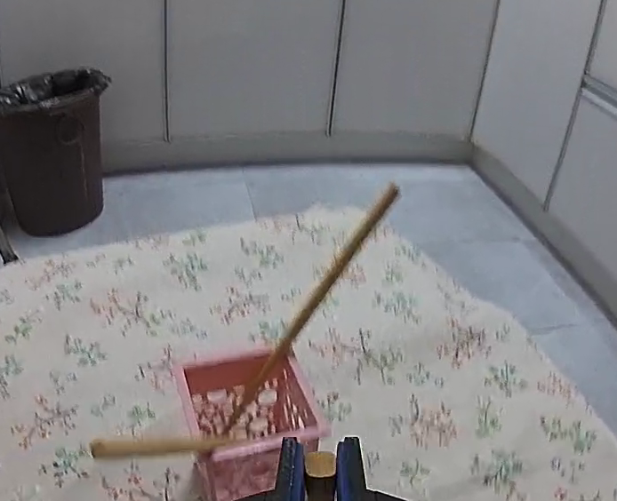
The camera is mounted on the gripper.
The spot at 451,248 is at a depth of 1152mm.
Comparing how far the spot at 595,115 and the spot at 171,306 are from the camera, the farther is the spot at 595,115.
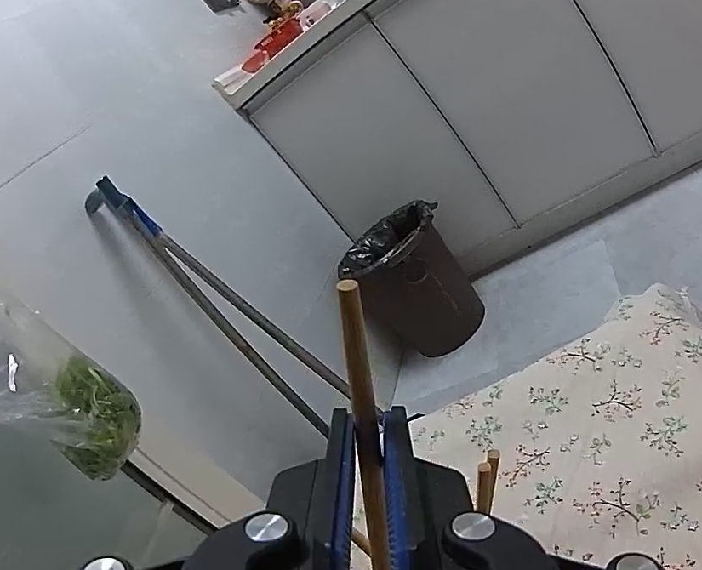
The spot at 495,399 is at a depth of 596mm.
Comparing how far the spot at 401,271 and the spot at 676,429 are from the camera, the farther is the spot at 401,271.
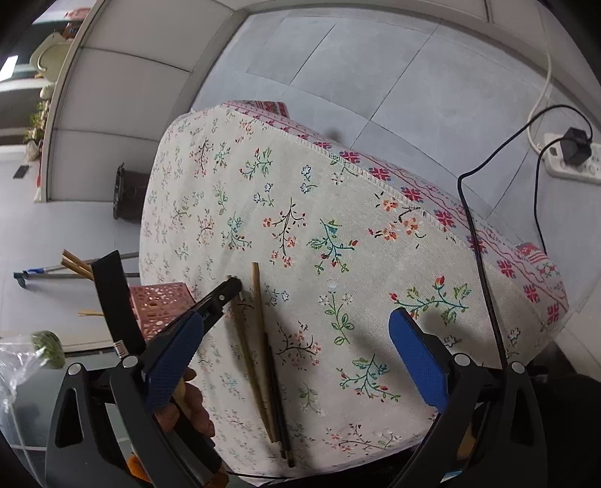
The spot at 263,182 is at a depth of 223mm.
Comparing how far the spot at 195,118 and the spot at 226,171 are from the camera, the farther is the spot at 195,118.
